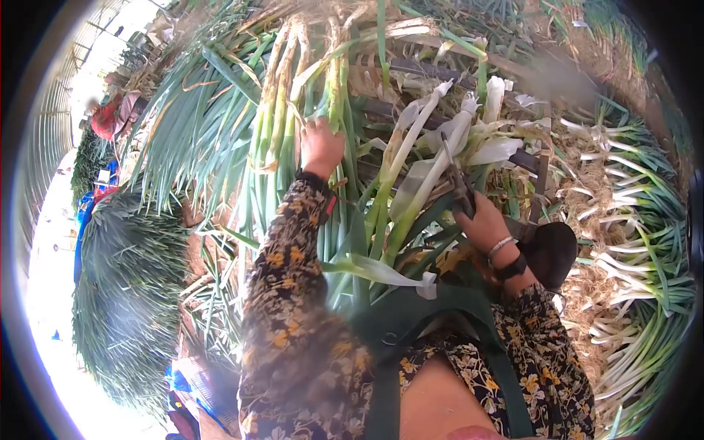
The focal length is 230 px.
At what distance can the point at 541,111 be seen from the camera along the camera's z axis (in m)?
0.412

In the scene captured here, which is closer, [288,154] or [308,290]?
[308,290]

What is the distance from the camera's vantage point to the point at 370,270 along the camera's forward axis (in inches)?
15.60

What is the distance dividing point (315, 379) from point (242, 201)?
56.4 centimetres

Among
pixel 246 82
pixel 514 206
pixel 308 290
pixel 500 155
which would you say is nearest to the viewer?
pixel 308 290

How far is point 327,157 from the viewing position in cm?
38.2

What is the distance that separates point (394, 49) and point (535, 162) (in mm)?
904

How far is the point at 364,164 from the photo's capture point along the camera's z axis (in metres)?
0.526

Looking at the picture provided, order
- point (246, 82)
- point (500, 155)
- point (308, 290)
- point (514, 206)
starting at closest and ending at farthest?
point (308, 290), point (500, 155), point (246, 82), point (514, 206)

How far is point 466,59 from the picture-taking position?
2.530 ft

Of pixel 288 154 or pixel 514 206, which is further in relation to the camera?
pixel 514 206

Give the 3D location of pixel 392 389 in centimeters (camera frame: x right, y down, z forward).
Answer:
(3.0, 15.0, 16.6)

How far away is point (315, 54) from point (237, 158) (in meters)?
0.387

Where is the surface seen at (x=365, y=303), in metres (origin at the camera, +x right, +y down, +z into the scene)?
(0.009, 0.135, 0.378)

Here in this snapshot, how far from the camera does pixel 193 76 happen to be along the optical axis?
44.6 cm

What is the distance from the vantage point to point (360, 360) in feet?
0.663

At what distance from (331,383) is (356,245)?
0.295 meters

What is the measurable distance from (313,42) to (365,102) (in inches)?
10.32

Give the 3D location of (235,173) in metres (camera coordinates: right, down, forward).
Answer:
(-0.388, -0.163, 0.609)

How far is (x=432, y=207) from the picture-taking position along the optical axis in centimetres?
47.5

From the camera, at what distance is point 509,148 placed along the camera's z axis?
40.5cm

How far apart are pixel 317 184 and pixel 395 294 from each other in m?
0.229
